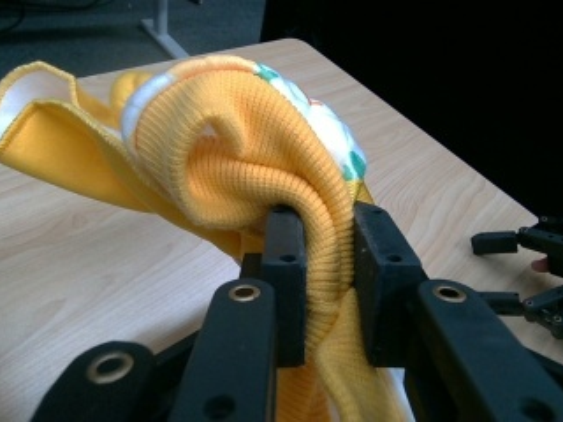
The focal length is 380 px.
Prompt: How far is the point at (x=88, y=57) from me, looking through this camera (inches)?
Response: 59.9 inches or so.

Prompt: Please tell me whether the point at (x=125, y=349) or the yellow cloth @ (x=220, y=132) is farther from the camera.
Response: The farther one is the yellow cloth @ (x=220, y=132).

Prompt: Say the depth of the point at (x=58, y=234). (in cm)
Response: Estimated at 29.0 centimeters.

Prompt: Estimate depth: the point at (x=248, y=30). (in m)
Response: Maybe 2.005 meters.

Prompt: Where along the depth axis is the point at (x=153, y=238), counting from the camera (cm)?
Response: 30.7 centimeters from the camera.

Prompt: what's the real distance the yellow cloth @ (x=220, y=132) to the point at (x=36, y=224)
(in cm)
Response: Roughly 26.2 centimeters.

